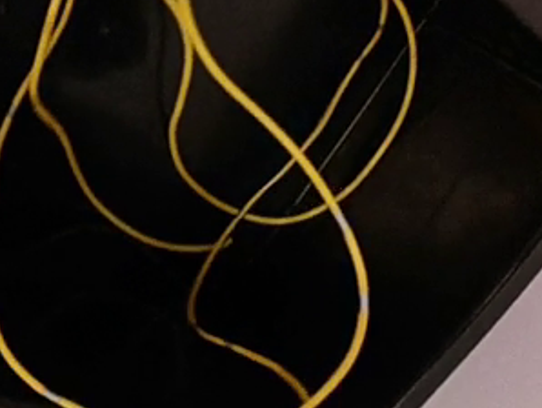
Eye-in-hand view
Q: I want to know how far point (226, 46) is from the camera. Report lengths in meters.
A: Point (226, 46) sits about 0.158 meters away.
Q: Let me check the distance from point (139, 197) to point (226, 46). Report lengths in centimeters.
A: About 4.9 centimeters apart.
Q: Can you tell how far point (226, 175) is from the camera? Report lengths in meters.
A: Around 0.180 meters.
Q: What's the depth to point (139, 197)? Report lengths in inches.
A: The depth is 6.8 inches.
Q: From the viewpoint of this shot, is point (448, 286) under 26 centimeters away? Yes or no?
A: Yes
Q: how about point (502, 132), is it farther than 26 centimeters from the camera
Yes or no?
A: No
